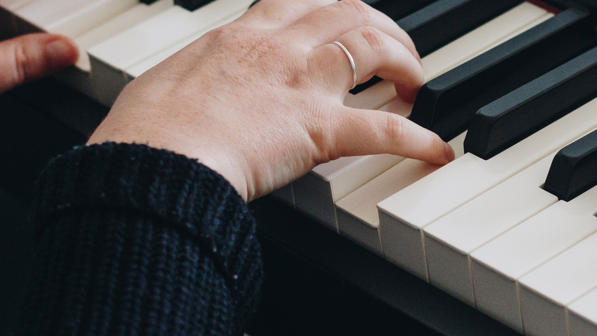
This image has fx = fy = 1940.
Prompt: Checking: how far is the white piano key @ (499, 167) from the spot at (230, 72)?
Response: 114 mm

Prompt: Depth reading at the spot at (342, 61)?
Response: 785 mm

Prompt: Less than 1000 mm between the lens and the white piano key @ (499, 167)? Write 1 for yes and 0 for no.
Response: 1

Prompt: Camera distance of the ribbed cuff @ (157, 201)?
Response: 717 mm

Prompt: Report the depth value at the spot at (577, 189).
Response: 762 mm

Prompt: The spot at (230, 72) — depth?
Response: 780 mm

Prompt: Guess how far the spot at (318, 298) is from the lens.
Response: 793 mm

